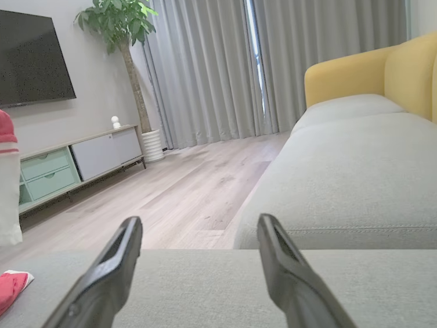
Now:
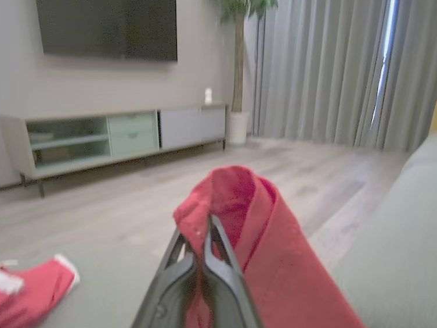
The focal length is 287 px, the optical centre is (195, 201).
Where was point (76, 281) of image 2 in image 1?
[30, 277]
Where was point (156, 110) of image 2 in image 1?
[67, 145]
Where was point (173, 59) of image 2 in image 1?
[71, 95]
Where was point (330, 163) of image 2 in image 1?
[240, 154]
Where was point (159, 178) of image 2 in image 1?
[89, 209]
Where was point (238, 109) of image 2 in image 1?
[148, 128]
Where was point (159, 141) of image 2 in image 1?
[78, 175]
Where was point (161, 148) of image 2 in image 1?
[82, 181]
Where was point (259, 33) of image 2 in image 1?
[147, 56]
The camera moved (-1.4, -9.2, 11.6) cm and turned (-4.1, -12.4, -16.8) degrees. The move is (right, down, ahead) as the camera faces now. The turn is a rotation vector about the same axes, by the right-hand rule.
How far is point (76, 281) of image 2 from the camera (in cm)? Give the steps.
Match in image 1: (30, 277)
Lens distortion: small
Corrected for the turn = (30, 277) rotated by (4.1, 12.4, 16.8) degrees = (95, 213)
Parallax in y = 213 - 281 = -68 px
Pixels from centre = 213 - 201 = 12 px
Depth = (focal length * move down - pixels from centre * move ahead) / parallax = (287 * (-9.2) - 12 * 11.6) / (-68) = (-2640.4 - 139.2) / (-68) = -2779.6 / (-68) = 40.9 cm
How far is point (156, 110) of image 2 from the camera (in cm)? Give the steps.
Match in image 1: (67, 145)
Lens distortion: small
Corrected for the turn = (67, 145) rotated by (4.1, 12.4, 16.8) degrees = (156, 103)
Parallax in y = 103 - 110 = -7 px, too small to triangulate
Estimated depth ~ 225.7 cm
